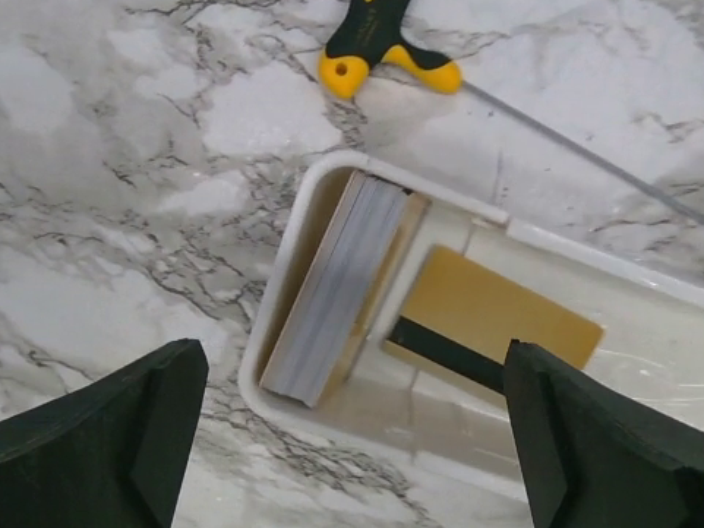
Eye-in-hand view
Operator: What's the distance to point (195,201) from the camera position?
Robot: Roughly 0.255 meters from the viewpoint.
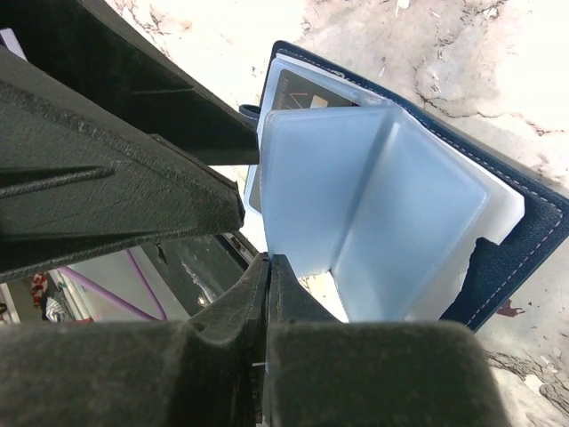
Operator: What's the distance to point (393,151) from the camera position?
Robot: Roughly 0.140 meters from the viewpoint.
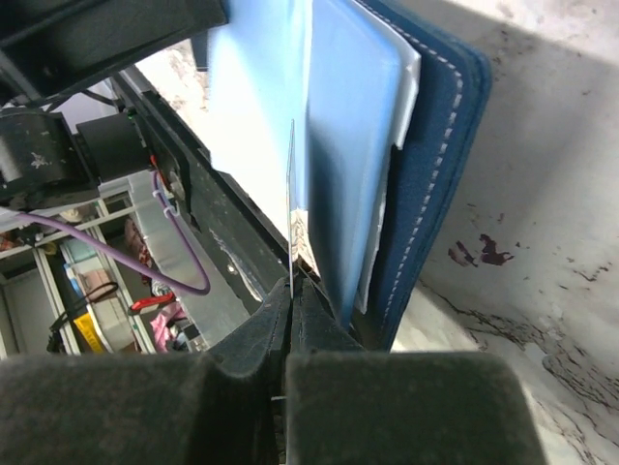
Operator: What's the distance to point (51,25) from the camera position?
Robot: Roughly 0.141 meters from the viewpoint.
